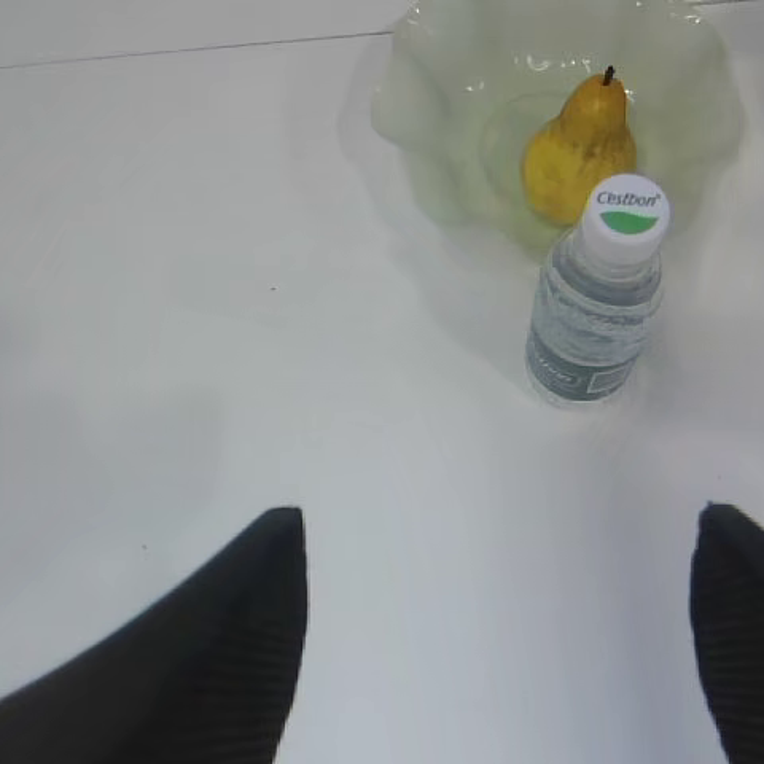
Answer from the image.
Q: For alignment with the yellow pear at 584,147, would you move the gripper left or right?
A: It's right for the yellow pear at 584,147.
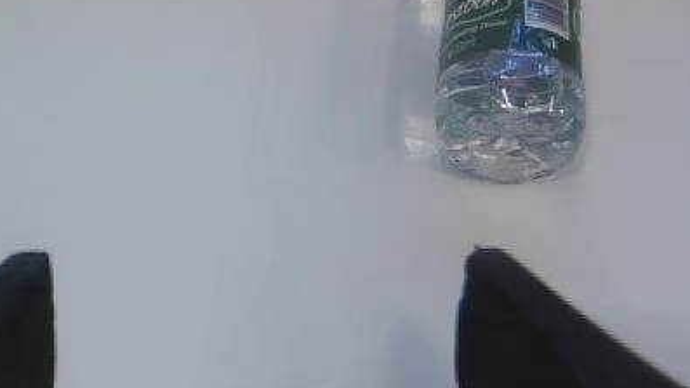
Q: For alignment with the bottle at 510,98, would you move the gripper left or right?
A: It's right for the bottle at 510,98.
